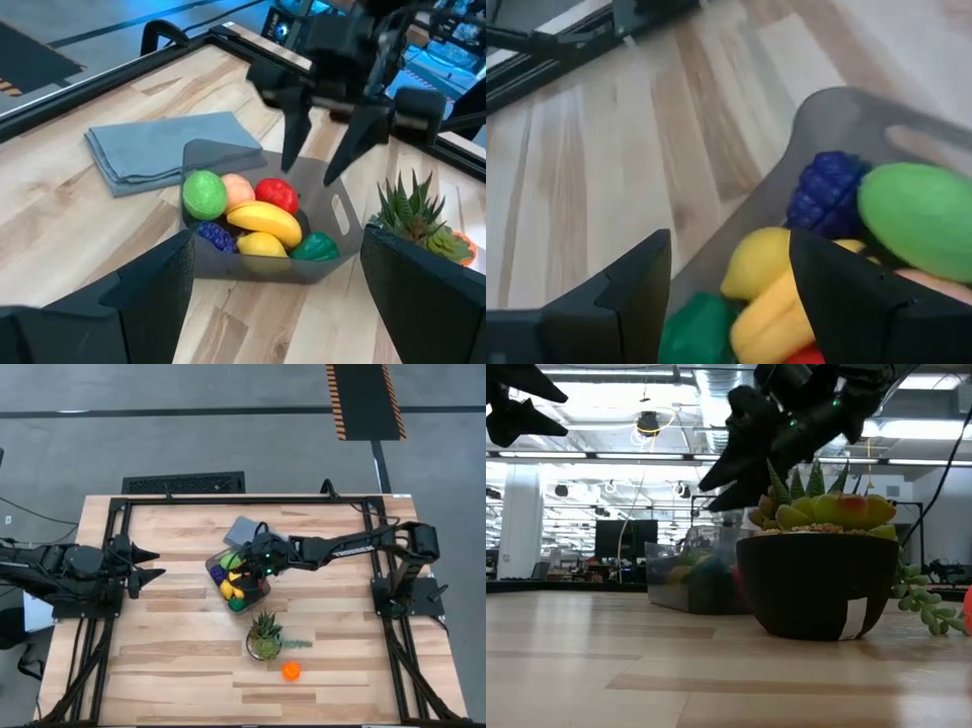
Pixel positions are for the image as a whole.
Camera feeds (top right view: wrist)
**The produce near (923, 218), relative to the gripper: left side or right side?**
Right

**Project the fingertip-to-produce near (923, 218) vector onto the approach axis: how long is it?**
3.2 centimeters

